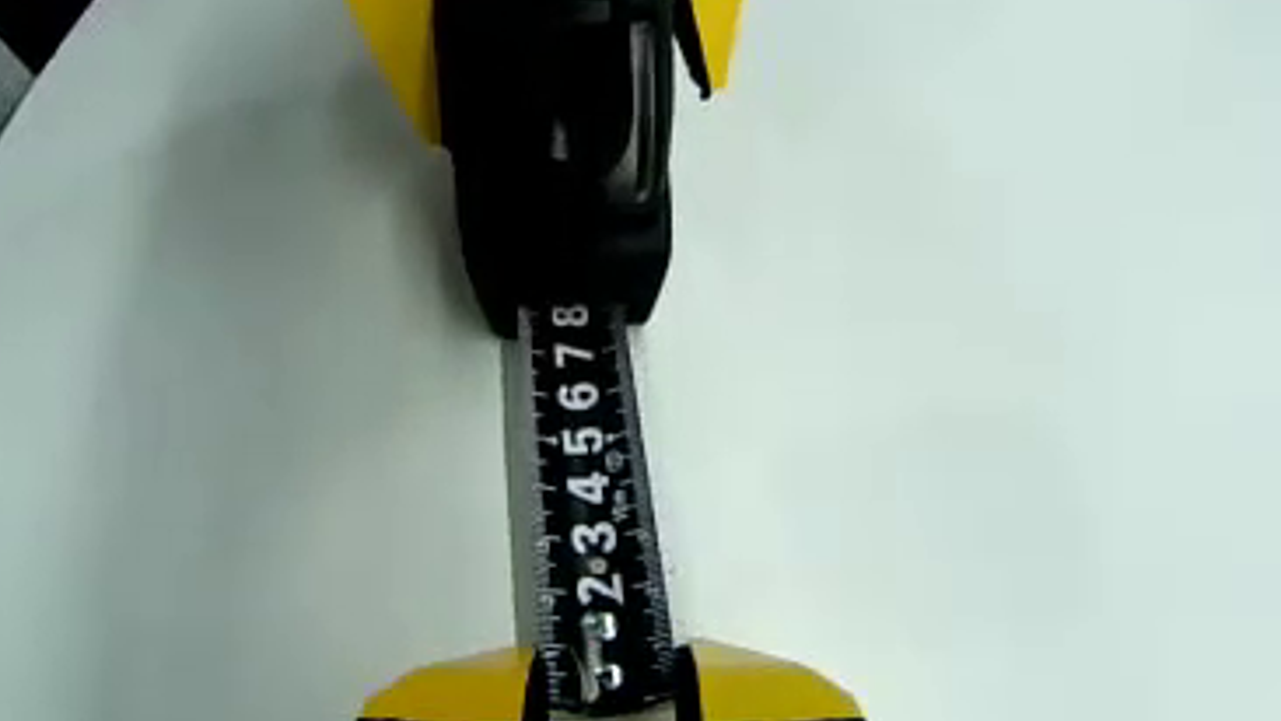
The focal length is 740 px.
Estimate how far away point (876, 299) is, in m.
0.174
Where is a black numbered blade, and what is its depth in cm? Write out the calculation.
Position in the image: (596, 554)
Edge pixels: (533, 514), (648, 504)
Apparent size = √((648 − 533)² + (514 − 504)²) = 115 px
Actual size ≈ 2.1 cm
Distance from the camera = focal length × actual size / apparent size = 740 × 2.1 / 115 = 13.5 cm
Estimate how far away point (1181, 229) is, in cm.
19.3
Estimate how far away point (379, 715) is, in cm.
8.1
